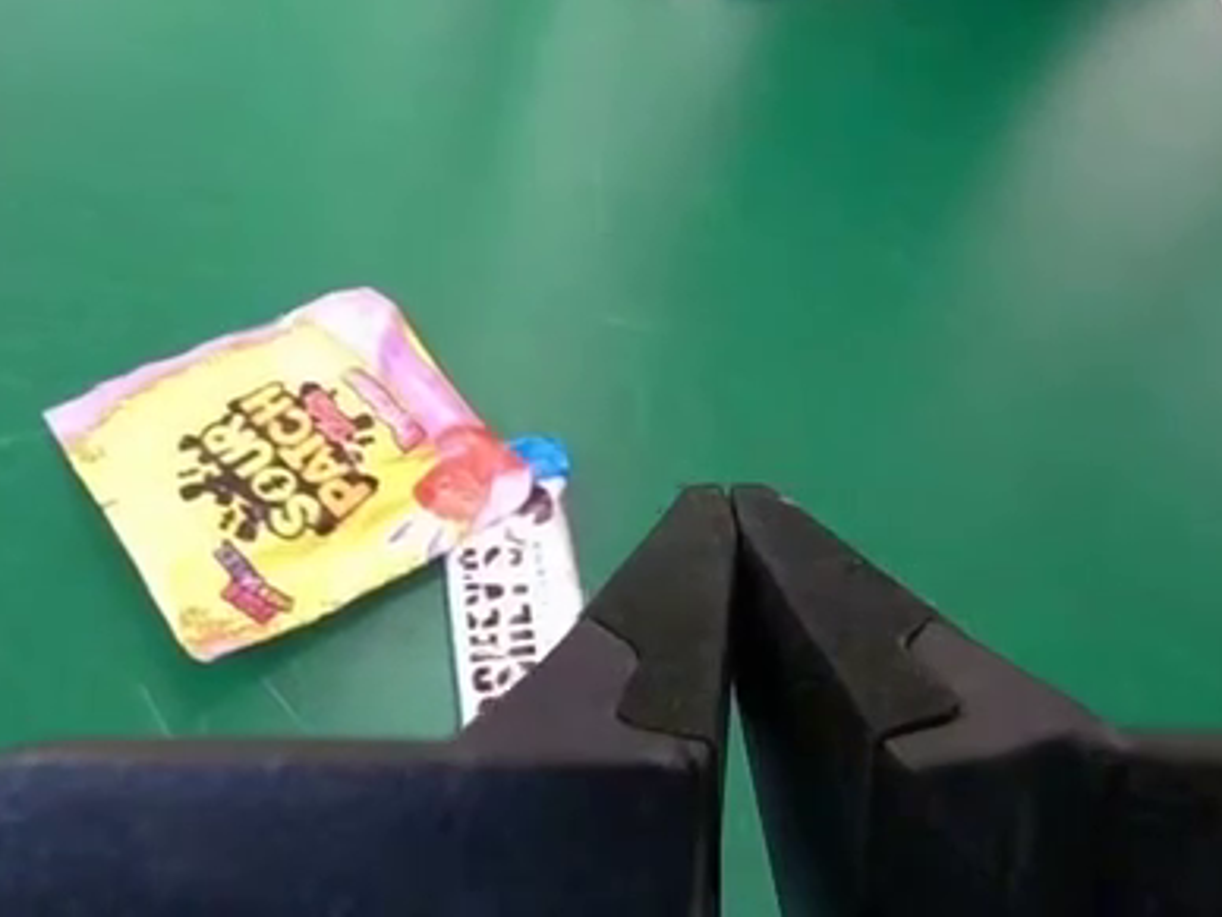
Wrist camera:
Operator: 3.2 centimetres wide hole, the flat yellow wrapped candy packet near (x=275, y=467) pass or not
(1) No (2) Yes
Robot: 1
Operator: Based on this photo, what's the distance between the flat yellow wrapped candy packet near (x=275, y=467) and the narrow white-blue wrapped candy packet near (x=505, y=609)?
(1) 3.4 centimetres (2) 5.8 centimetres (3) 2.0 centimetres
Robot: 2
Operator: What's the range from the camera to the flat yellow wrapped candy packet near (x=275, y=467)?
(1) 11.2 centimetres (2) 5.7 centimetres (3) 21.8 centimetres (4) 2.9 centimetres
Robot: 3
